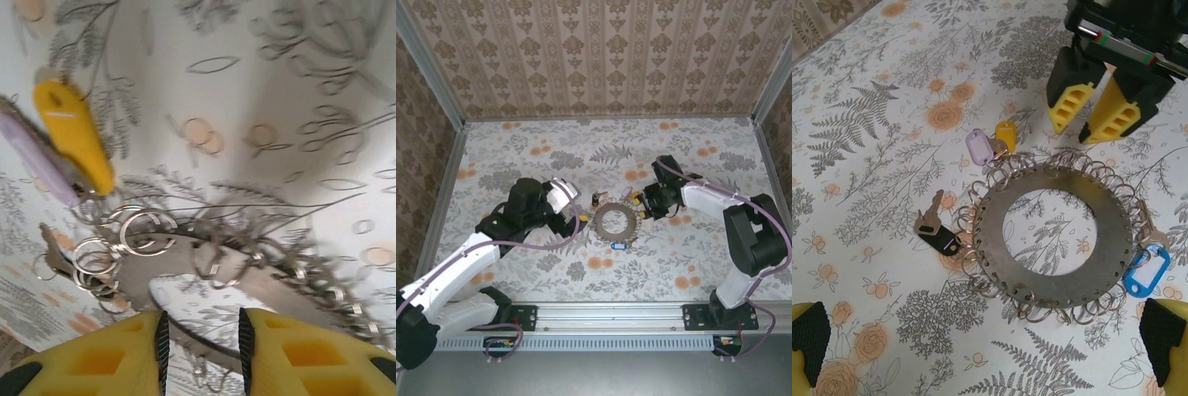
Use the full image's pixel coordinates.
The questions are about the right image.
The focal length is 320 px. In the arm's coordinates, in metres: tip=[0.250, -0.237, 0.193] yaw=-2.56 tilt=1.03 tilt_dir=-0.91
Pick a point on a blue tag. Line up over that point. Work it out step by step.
Blue tag: at (1146, 273)
Going straight down, the gripper lands at: (1014, 369)
Gap right in the image ≈ 0.112 m
Gap up in the image ≈ 0.067 m
Image right, in the arm's axes = (cos(yaw), sin(yaw)) = (cos(-2.56), sin(-2.56)) = (-0.836, -0.549)
Image up, in the arm's axes = (-sin(yaw), cos(yaw)) = (0.549, -0.836)
Move = gap right × image right + gap up × image up = 0.112 × (-0.836, -0.549) + 0.067 × (0.549, -0.836) = (-0.057, -0.118) m
Goal = tip + move = (0.250, -0.237) + (-0.057, -0.118) = (0.193, -0.355) m
Length of the move = √((-0.057)² + (-0.118)²) = 0.131 m
Lined up before moving (within 0.02 m)? 0.131 ≥ 0.02, so no
